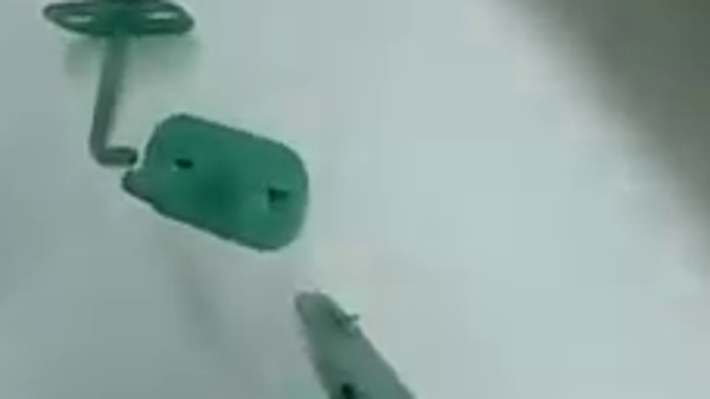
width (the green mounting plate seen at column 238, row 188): 0.024 m.
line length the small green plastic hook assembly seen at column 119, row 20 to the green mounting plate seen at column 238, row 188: 0.065 m.
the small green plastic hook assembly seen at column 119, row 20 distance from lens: 0.169 m.
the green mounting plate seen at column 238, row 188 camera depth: 0.151 m.
